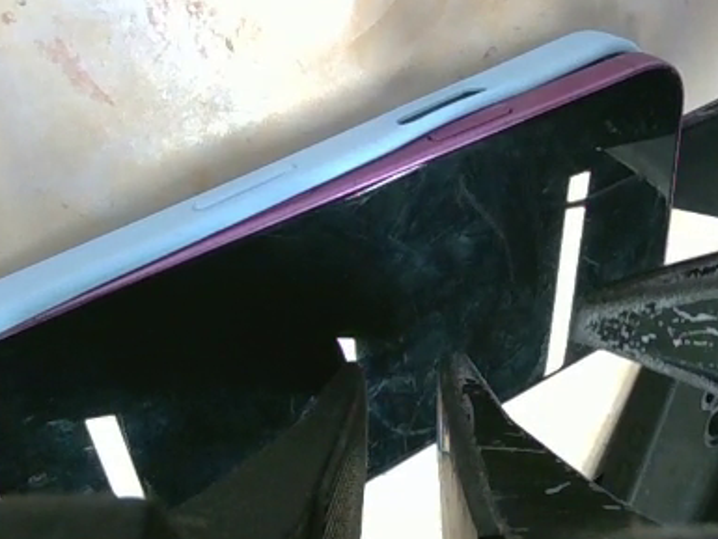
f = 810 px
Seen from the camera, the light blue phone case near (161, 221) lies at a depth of 128 millimeters.
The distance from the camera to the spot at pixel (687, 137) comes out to 171 millimeters.
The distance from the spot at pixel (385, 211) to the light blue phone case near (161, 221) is 37 millimeters.
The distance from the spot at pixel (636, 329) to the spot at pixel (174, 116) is 95 millimeters.
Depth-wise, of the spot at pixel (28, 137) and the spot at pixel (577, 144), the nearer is the spot at pixel (28, 137).
